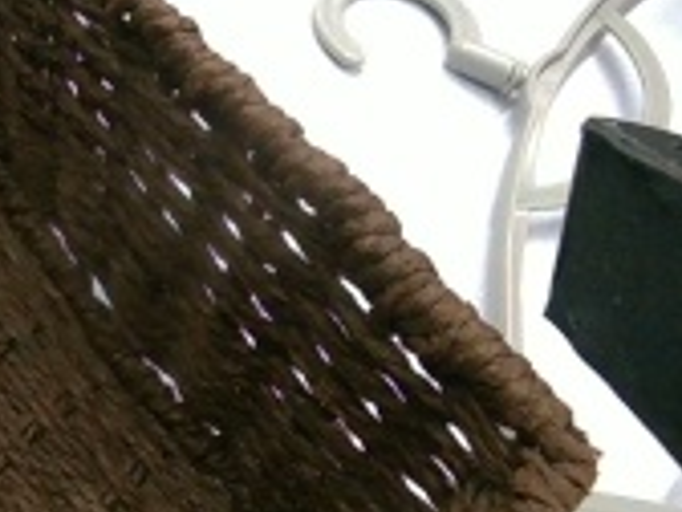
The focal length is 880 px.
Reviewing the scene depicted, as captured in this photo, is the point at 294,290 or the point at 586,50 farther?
the point at 586,50

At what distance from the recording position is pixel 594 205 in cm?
10.9

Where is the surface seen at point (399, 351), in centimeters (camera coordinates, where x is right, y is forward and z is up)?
(0.9, 14.6, -1.5)

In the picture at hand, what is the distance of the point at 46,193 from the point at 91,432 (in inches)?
2.61

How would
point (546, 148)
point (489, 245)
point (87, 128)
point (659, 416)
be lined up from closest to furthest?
1. point (659, 416)
2. point (87, 128)
3. point (489, 245)
4. point (546, 148)

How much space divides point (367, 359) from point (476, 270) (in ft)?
0.49

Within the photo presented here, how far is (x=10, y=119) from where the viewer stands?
0.23 meters

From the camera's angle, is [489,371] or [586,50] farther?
[586,50]

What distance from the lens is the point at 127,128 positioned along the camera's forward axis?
0.18 meters

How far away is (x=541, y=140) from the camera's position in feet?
1.12

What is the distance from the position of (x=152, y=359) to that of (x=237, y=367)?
0.04m

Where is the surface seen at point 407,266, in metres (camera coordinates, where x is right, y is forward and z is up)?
(0.010, 0.140, -0.002)

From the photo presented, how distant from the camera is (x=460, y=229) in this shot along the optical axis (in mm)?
306

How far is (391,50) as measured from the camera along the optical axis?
0.34 m

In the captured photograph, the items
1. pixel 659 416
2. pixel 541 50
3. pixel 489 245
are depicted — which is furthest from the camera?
pixel 541 50

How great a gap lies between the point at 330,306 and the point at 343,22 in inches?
8.26

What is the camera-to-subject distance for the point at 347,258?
0.479 ft

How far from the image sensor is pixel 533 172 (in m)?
0.33

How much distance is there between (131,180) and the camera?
0.19 metres

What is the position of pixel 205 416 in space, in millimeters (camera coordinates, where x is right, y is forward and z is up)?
(-35, 224, -41)

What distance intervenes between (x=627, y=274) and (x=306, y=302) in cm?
7.1

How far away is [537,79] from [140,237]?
0.21 metres

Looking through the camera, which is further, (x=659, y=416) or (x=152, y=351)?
(x=152, y=351)
